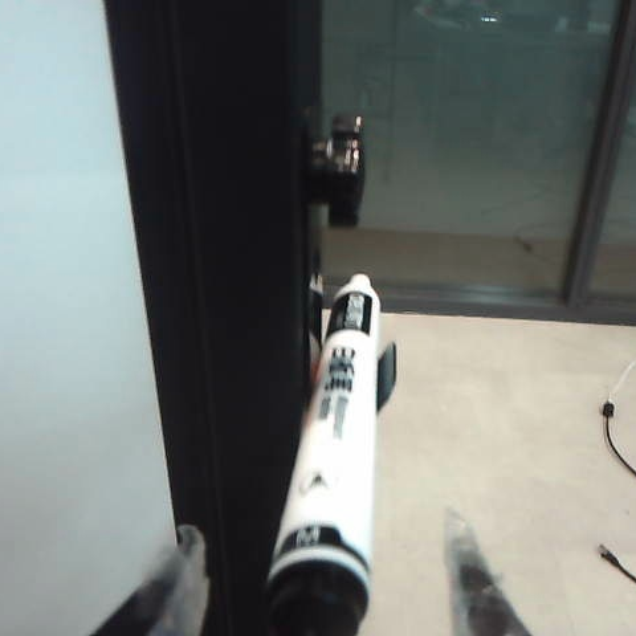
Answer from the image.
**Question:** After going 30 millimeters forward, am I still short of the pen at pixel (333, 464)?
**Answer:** nope

